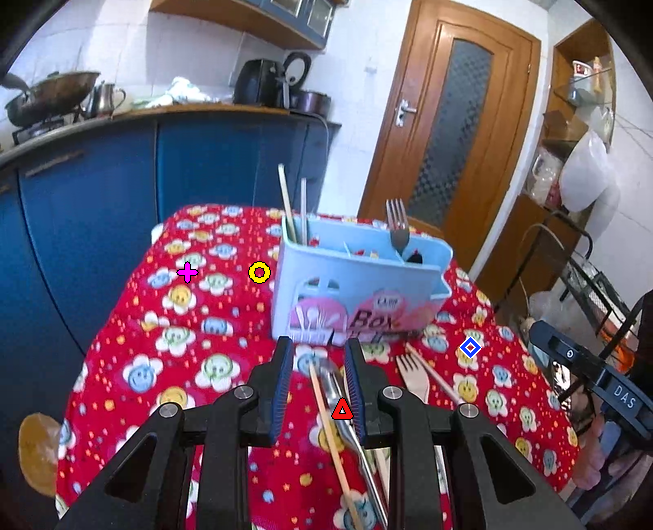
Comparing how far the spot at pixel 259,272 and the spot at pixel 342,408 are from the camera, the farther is the spot at pixel 259,272.
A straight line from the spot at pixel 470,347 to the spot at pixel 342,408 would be 8.0 in long.
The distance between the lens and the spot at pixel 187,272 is 11.4 in.
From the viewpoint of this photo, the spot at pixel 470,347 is 11.1 in away.
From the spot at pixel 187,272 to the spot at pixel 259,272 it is 3.8 in.
